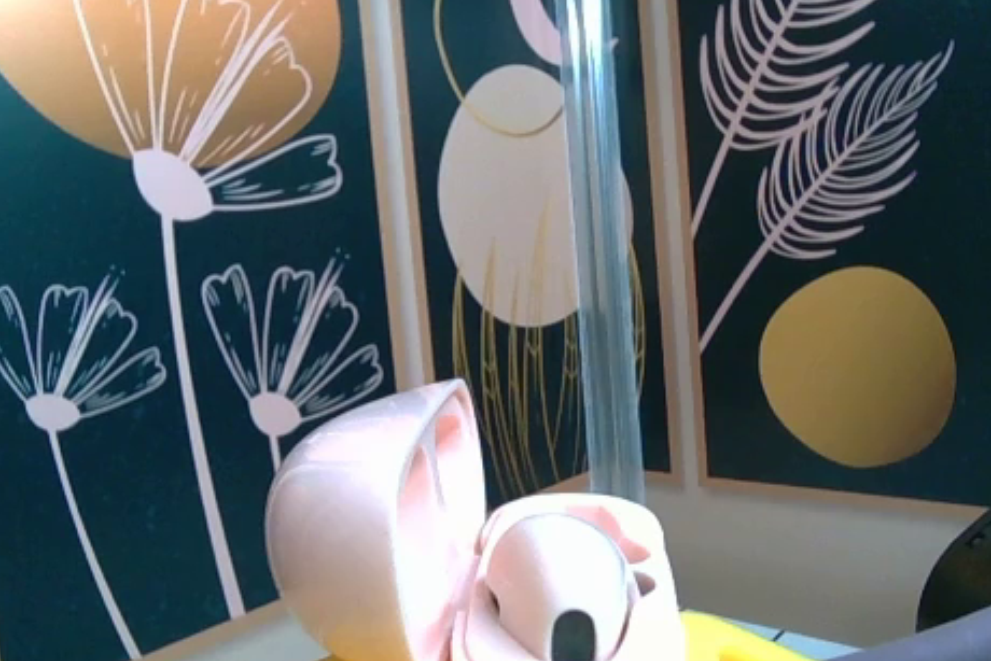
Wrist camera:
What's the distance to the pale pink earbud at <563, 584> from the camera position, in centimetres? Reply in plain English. In camera coordinates, the pale pink earbud at <563, 584> has a depth of 7 cm.
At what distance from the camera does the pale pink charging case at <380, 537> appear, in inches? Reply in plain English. In camera coordinates, the pale pink charging case at <380, 537> has a depth of 3 in.
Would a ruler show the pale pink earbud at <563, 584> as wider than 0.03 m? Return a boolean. false
